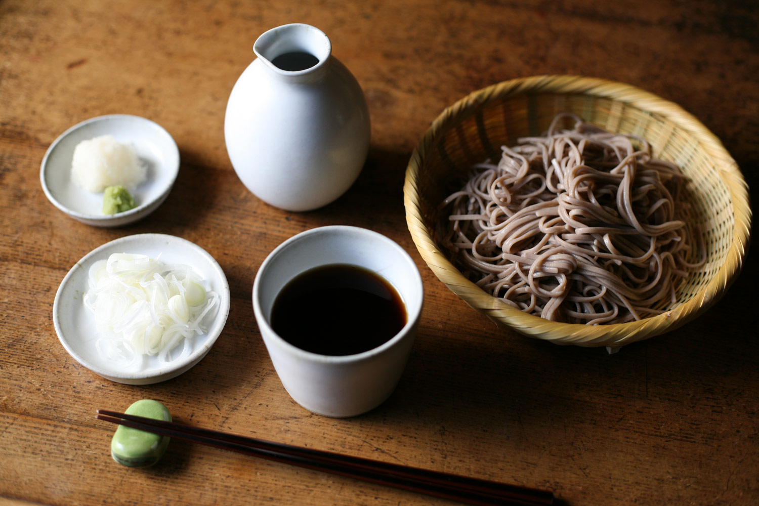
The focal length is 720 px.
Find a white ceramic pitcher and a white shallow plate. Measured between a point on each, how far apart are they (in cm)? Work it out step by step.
White ceramic pitcher: at (297, 121), depth ≈ 38.9 cm
White shallow plate: at (84, 322), depth ≈ 39.1 cm
Difference across the image ≈ 15.9 cm
Depth difference = 39.1 - 38.9 = 0.2 cm
Straight-line distance = √(difference across the image² + depth difference²) = √(15.9² + 0.2²) = 15.9 cm
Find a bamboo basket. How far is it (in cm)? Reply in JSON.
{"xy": [613, 115], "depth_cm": 46.8}
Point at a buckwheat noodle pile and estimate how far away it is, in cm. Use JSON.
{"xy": [575, 227], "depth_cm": 40.5}
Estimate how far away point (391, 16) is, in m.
0.571
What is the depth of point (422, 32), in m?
0.563
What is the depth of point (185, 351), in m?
0.382
